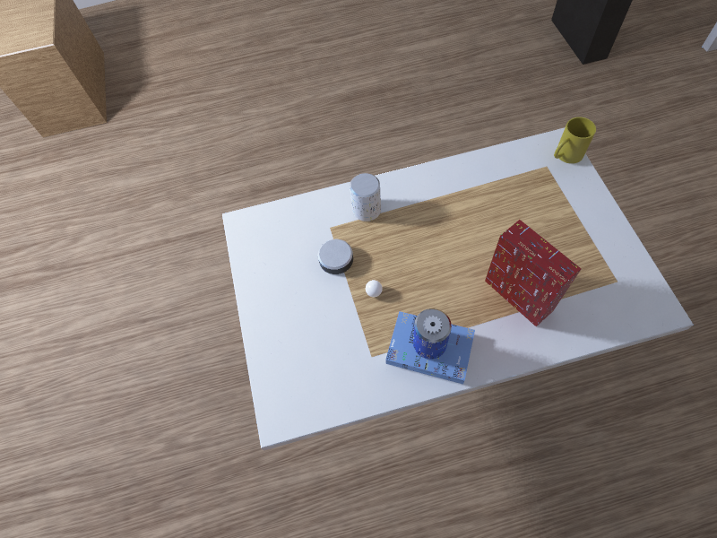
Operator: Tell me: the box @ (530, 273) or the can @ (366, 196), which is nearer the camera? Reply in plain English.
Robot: That would be the box.
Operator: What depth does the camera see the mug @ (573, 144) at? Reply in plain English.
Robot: Estimated at 4.3 feet.
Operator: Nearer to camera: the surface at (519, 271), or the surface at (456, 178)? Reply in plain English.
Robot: The surface at (519, 271) is closest.
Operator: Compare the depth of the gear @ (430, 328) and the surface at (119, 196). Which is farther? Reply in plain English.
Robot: The surface at (119, 196), it's more distant.
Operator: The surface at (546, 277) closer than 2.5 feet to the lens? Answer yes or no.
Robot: no
